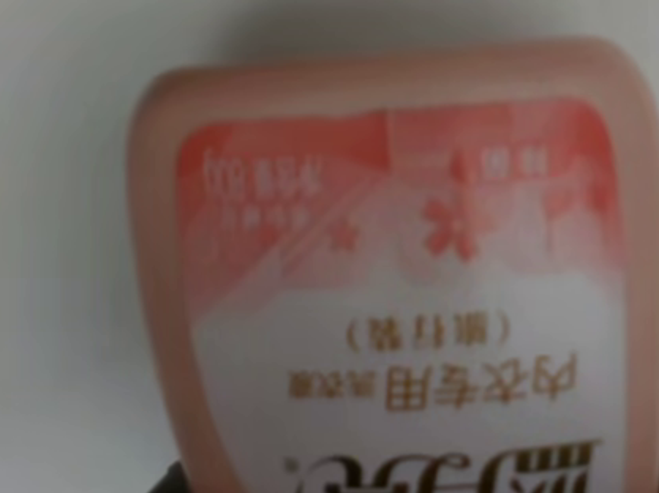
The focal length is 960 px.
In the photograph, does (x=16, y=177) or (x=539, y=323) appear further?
(x=16, y=177)

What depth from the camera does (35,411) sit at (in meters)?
0.131

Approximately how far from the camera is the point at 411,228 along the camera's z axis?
0.270ft

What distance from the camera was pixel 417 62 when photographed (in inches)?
3.28

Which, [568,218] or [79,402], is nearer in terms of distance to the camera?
[568,218]

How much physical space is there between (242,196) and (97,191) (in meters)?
0.045

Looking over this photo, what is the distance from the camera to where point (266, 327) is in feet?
0.284

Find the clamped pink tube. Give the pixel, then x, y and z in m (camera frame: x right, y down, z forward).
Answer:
[400,348], at (0.006, 0.009, 0.085)

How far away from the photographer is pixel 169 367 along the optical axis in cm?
9.2

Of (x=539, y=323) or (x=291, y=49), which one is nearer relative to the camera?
(x=539, y=323)

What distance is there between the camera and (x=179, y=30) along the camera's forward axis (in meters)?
0.119

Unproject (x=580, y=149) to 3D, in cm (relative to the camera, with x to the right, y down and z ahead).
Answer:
(2.2, -0.8, 8.3)

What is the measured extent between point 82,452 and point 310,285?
0.061 metres

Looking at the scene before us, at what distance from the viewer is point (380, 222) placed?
8.2cm

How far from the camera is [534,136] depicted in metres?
0.081

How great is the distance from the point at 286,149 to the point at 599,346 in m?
0.033

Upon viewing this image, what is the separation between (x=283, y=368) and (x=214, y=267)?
0.44 inches

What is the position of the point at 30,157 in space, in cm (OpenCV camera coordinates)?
(-3.7, -1.1, 12.4)
